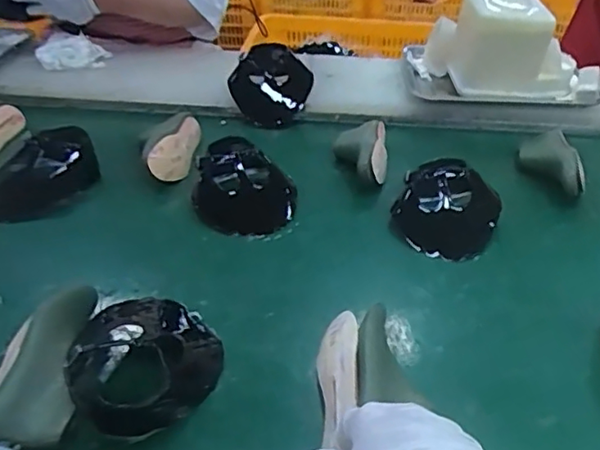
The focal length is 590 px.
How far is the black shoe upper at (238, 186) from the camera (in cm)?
93.8
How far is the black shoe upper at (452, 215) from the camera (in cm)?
88.6
